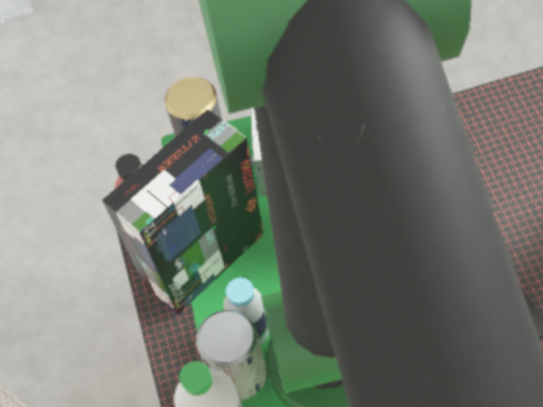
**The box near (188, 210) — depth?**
about 86.5 cm

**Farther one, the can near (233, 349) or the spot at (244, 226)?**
the spot at (244, 226)

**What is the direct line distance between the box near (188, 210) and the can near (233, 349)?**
about 15.8 cm

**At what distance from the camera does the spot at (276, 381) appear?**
about 89.9 cm

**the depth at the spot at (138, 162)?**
about 93.8 cm

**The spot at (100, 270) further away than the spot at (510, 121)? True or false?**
true

